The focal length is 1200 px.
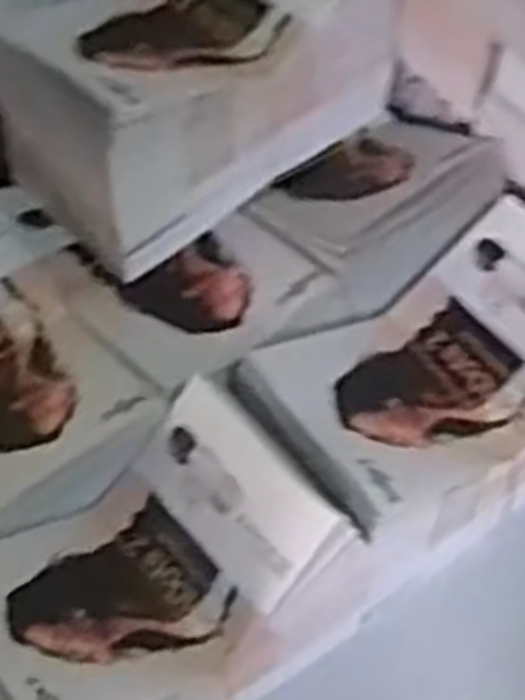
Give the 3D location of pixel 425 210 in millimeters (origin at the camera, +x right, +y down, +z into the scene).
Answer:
(79, -67, 593)

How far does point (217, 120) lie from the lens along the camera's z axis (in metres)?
0.572

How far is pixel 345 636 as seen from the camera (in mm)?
548

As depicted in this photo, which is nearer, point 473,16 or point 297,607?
point 297,607

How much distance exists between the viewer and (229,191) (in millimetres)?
613

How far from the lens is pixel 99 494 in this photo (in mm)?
522

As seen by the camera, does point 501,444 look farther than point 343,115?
No

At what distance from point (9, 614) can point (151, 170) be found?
214mm

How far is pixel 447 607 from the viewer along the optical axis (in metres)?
0.557

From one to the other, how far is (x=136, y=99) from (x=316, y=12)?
0.110m

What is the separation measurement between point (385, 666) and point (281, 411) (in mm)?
132

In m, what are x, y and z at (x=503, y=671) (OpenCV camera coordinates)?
(0.112, 0.149, 0.544)

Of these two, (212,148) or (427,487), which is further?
(212,148)

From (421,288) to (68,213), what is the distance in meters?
0.185

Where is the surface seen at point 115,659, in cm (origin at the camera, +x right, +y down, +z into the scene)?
(-5.8, 12.1, 46.3)

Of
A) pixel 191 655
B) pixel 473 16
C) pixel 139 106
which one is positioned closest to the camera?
pixel 191 655

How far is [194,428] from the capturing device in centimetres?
51.9

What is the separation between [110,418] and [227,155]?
0.487 feet

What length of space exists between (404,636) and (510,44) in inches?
10.95

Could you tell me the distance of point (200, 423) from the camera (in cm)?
51.8

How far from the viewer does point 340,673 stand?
1.788 feet

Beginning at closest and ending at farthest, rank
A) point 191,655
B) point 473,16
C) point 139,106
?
point 191,655
point 139,106
point 473,16

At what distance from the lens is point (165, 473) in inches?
20.62
